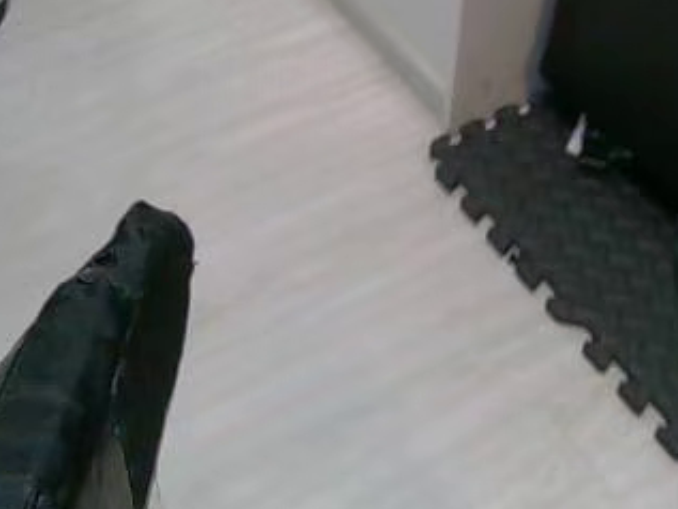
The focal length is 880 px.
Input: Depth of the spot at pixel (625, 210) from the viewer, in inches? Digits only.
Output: 40.5
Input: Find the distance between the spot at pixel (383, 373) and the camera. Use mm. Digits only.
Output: 932
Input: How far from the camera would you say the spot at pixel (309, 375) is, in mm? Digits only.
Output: 931
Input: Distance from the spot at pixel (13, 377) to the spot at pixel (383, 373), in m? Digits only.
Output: 0.867
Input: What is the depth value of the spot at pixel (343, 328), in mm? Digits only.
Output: 961
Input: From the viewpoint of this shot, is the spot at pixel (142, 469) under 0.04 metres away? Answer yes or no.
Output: no
